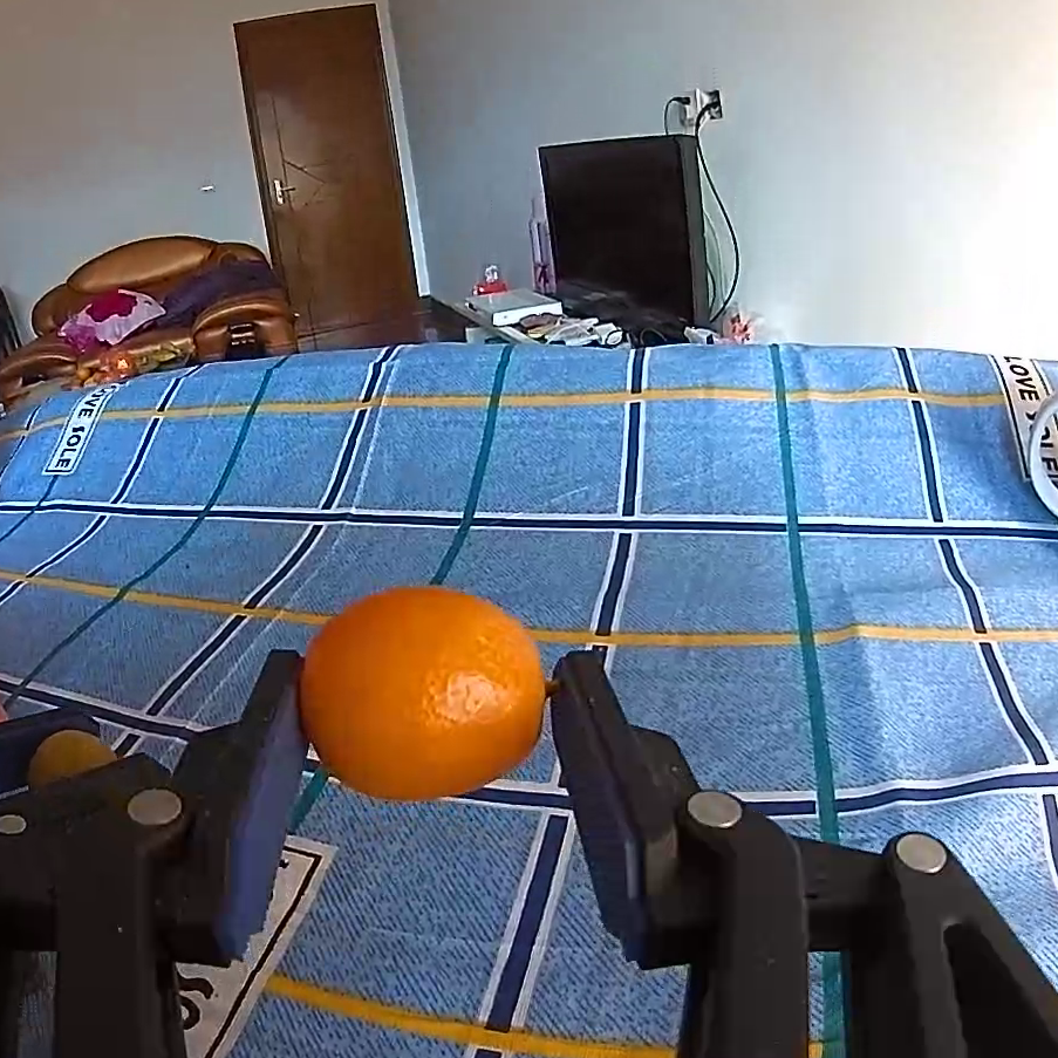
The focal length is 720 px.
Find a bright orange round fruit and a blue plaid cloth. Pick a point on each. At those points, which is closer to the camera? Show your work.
Bright orange round fruit: pixel (424, 693), depth ≈ 10.1 cm
Blue plaid cloth: pixel (828, 734), depth ≈ 19.1 cm
Compare the depths: 10.1 < 19.1
Closer: bright orange round fruit
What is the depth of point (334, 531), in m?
0.366
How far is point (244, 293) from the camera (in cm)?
345.0
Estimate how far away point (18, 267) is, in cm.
372.2
